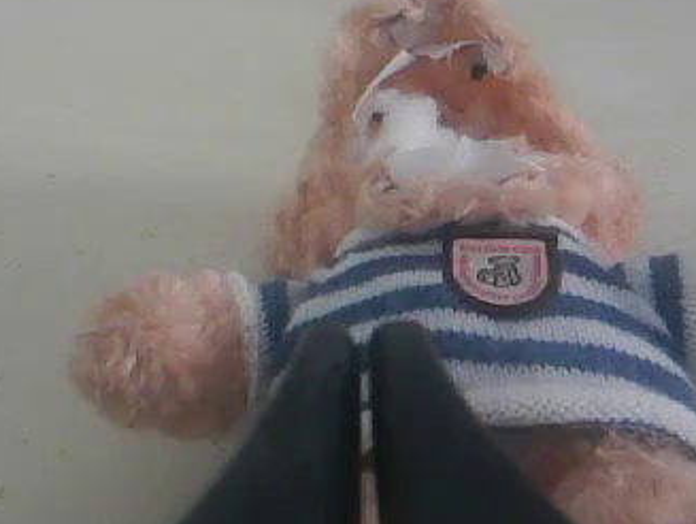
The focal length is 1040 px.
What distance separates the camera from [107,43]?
0.529 m

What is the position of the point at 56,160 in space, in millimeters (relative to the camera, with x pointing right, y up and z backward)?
(-126, 44, -455)

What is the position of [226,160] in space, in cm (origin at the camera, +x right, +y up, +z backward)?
(-5.3, 4.4, -45.8)

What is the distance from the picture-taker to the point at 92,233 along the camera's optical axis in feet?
1.375

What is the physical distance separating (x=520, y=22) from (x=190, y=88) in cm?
18.4

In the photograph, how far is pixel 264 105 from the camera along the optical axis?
0.491 meters

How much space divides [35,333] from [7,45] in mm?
208

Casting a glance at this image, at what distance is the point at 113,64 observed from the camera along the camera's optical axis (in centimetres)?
51.4

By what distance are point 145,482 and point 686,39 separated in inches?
14.54

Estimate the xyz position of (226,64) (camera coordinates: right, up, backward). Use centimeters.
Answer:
(-6.1, 9.8, -51.6)

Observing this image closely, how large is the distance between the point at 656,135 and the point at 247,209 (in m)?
0.192

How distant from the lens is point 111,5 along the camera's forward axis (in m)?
0.560

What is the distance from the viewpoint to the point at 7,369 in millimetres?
365

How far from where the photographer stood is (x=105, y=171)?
0.449m

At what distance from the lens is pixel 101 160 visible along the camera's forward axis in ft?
1.495

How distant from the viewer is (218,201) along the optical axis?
1.431ft
